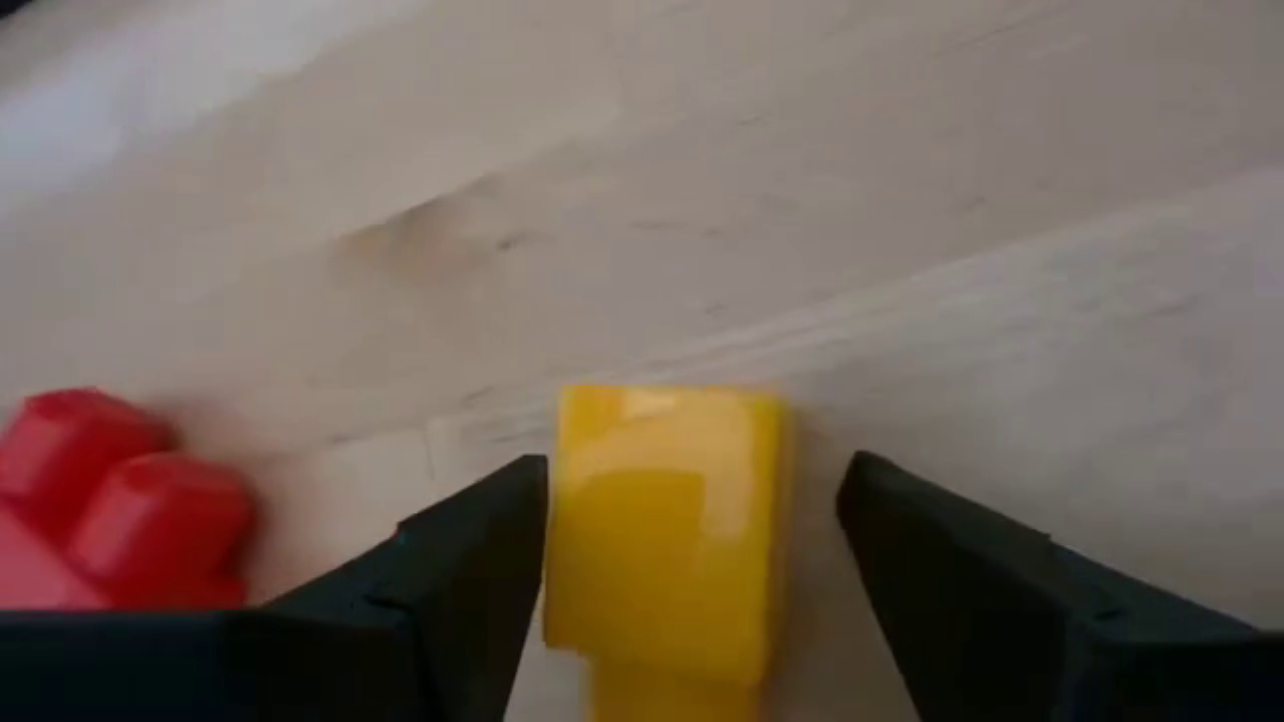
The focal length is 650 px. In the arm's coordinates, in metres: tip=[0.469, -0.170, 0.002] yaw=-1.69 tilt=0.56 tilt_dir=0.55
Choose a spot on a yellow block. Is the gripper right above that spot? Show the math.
Yellow block: at (667, 516)
Spot straight below the gripper: (708, 474)
Gap right in the image ≈ -0.002 m
Gap up in the image ≈ -0.004 m
Image right, in the arm's axes = (cos(yaw), sin(yaw)) = (cos(-1.69), sin(-1.69)) = (-0.119, -0.993)
Image up, in the arm's axes = (-sin(yaw), cos(yaw)) = (0.993, -0.119)
Move = gap right · image right + gap up · image up = -0.002 · (-0.119, -0.993) + (-0.004) · (0.993, -0.119) = (-0.004, 0.002) m
New position = tip + move = (0.469, -0.170) + (-0.004, 0.002) = (0.465, -0.168) m
Distance to move = √((-0.004)² + 0.002²) = 0.004 m
Lined up (within 0.02 m)? 0.004 < 0.02, so yes
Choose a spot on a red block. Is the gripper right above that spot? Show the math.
Red block: at (111, 510)
Spot straight below the gripper: (708, 474)
Gap right in the image ≈ -0.114 m
Gap up in the image ≈ -0.010 m
Image right, in the arm's axes = (cos(yaw), sin(yaw)) = (cos(-1.69), sin(-1.69)) = (-0.119, -0.993)
Image up, in the arm's axes = (-sin(yaw), cos(yaw)) = (0.993, -0.119)
Move = gap right · image right + gap up · image up = -0.114 · (-0.119, -0.993) + (-0.010) · (0.993, -0.119) = (0.004, 0.114) m
New position = tip + move = (0.469, -0.170) + (0.004, 0.114) = (0.473, -0.056) m
Distance to move = √(0.004² + 0.114²) = 0.114 m
Lined up (within 0.02 m)? 0.114 ≥ 0.02, so no
